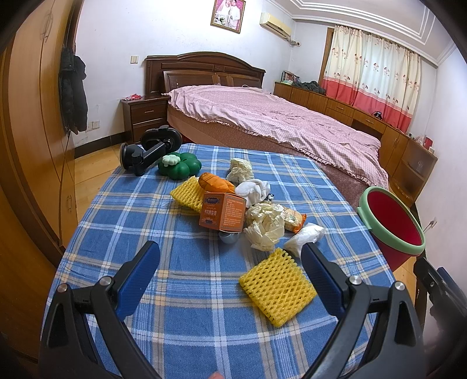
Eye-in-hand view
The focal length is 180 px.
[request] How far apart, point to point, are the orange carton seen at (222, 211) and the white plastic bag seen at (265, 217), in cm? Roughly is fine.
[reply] 6 centimeters
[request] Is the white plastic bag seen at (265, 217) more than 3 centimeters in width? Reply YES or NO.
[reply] YES
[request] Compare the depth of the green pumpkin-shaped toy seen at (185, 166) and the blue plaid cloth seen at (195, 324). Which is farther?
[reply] The more distant is the green pumpkin-shaped toy.
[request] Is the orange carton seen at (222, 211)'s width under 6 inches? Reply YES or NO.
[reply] YES
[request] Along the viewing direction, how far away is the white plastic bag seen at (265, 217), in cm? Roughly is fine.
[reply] Roughly 25 centimeters.
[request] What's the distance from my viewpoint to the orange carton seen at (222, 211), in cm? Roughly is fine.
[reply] Depth: 22 centimeters.
